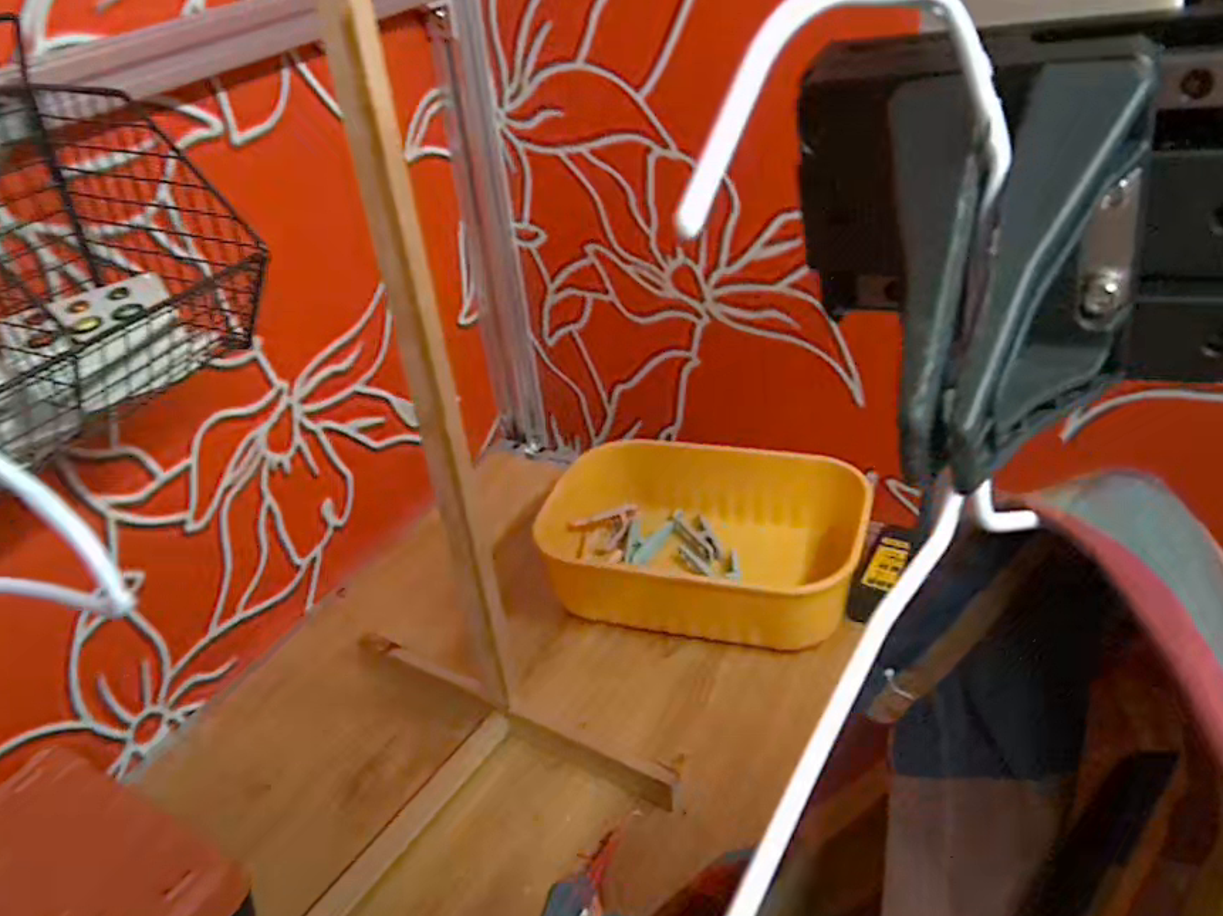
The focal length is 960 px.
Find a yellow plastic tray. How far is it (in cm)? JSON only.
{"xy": [786, 502], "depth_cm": 78.7}
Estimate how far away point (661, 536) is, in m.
0.804
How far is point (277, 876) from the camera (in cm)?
58.3
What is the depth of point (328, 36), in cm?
40.6
